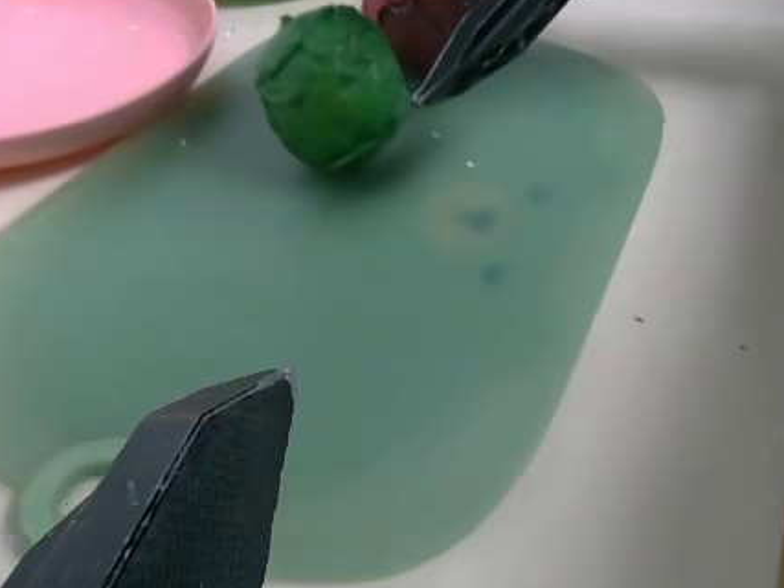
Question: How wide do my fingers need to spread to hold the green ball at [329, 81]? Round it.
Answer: 5 centimeters

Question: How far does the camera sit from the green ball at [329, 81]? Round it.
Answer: 25 centimeters

